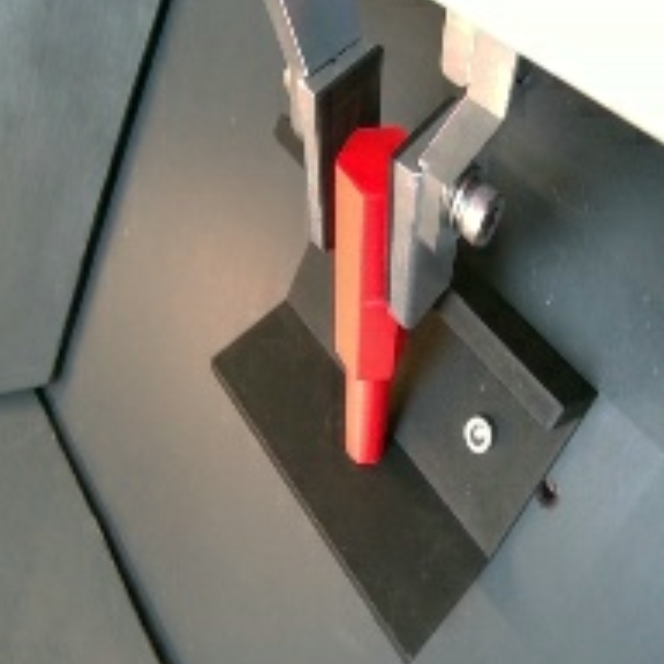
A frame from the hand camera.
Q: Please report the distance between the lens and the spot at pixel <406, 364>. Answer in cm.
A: 21 cm
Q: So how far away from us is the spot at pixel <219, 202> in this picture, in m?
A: 0.28 m
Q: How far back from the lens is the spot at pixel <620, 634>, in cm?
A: 17 cm
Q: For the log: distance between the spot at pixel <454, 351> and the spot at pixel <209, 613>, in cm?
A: 18 cm
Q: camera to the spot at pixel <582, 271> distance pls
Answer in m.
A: 0.18 m
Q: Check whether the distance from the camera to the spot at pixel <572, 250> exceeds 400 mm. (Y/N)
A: N
